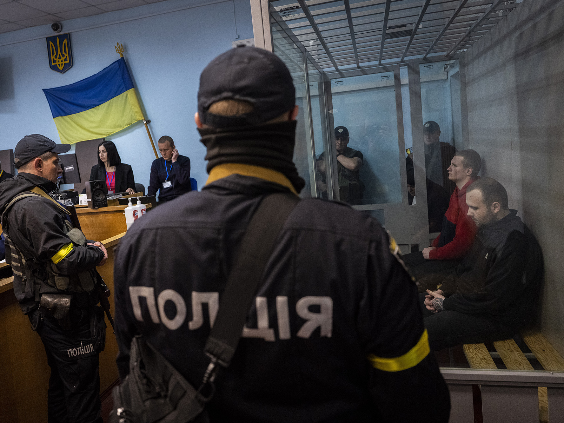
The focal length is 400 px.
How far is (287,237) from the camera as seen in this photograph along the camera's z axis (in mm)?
703

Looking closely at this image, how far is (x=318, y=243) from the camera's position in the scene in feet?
2.30

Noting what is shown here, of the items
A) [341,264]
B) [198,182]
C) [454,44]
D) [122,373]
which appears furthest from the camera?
[198,182]

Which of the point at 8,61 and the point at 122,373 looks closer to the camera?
the point at 122,373

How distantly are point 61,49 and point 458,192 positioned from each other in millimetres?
6653

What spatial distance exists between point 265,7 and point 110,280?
87.2 inches

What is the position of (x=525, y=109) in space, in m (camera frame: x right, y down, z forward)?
(0.99, -0.42, 1.65)

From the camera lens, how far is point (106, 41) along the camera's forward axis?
6051 mm

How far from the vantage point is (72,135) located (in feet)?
20.9

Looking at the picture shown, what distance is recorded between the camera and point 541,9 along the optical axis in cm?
156

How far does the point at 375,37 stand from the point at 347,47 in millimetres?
142

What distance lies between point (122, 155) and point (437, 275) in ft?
18.4

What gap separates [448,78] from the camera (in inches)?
68.7

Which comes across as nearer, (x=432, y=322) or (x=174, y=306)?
(x=174, y=306)

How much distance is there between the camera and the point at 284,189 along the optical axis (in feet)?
2.51

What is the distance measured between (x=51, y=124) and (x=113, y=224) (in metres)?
4.18

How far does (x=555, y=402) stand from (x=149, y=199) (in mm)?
3501

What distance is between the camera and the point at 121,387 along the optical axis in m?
0.83

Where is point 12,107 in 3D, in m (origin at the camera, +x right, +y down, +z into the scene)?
(-4.55, -1.76, 6.71)

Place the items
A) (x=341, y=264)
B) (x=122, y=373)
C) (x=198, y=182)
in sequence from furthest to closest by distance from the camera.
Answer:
1. (x=198, y=182)
2. (x=122, y=373)
3. (x=341, y=264)

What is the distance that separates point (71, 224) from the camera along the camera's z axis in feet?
6.90

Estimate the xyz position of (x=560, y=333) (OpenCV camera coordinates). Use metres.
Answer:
(1.17, 0.51, 1.70)

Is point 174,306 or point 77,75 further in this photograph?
point 77,75
